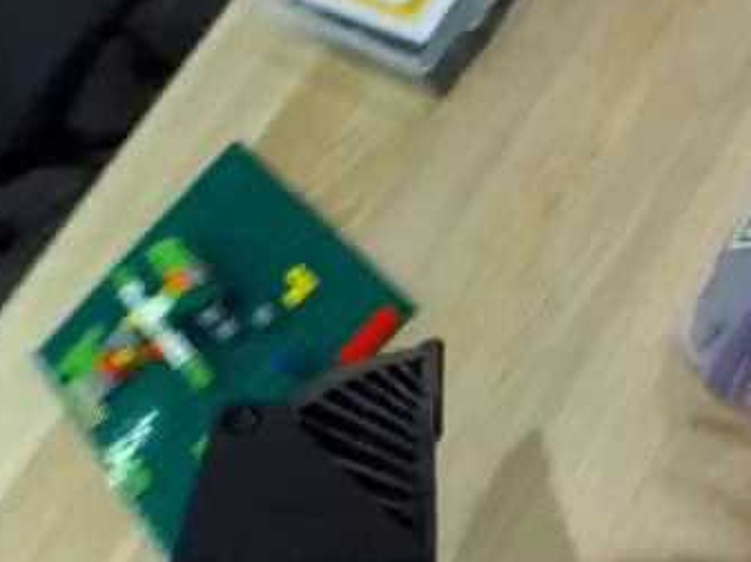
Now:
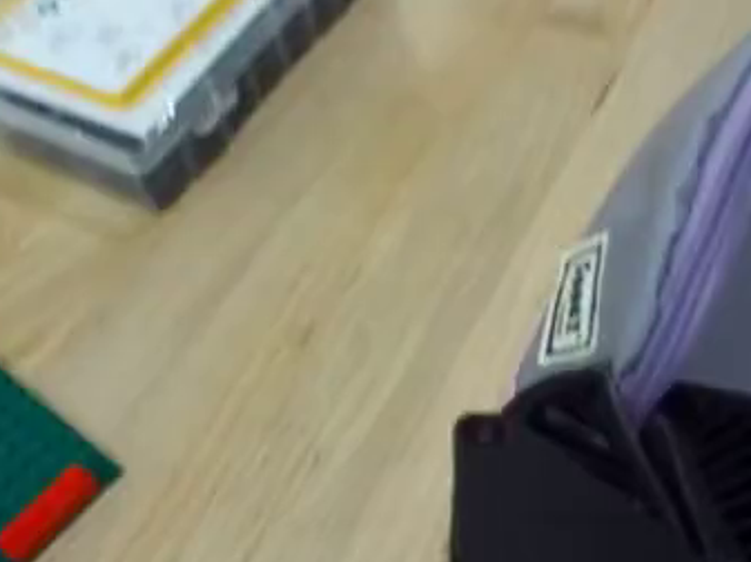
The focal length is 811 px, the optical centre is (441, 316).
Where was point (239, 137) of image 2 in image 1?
[502, 25]
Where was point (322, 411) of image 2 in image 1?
[563, 267]
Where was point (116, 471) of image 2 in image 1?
[414, 309]
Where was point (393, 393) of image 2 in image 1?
[621, 254]
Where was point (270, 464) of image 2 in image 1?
[522, 308]
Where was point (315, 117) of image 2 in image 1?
out of view
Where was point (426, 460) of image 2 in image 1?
[644, 310]
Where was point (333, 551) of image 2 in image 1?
[567, 376]
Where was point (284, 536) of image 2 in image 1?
[531, 362]
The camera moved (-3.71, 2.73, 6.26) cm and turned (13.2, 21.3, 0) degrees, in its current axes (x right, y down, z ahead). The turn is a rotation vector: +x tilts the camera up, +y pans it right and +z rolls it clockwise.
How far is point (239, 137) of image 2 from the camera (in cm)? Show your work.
Match in image 1: (502, 25)
Lens distortion: small
Without the rotation = (502, 25) rotated by (-13.2, -21.3, 0) degrees = (197, 217)
Parallax in y = 217 - 137 = 80 px
Pixels from centre = 217 - 316 = -99 px
Depth = (focal length * move down - pixels from centre * move ahead) / parallax = (811 * 2.73 - (-99) * 6.26) / 80 = (2214.03 - (-619.74)) / 80 = 2833.77 / 80 = 35.4 cm
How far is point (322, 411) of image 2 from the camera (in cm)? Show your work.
Match in image 1: (563, 267)
Lens distortion: small
Without the rotation = (563, 267) rotated by (-13.2, -21.3, 0) degrees = (256, 458)
Parallax in x = 256 - 322 = -66 px
Pixels from centre = 256 - 441 = -185 px
Depth = (focal length * move right - pixels from centre * move ahead) / parallax = (811 * (-3.71) - (-185) * 6.26) / (-66) = (-3008.81 - (-1158.1)) / (-66) = -1850.71 / (-66) = 28.0 cm
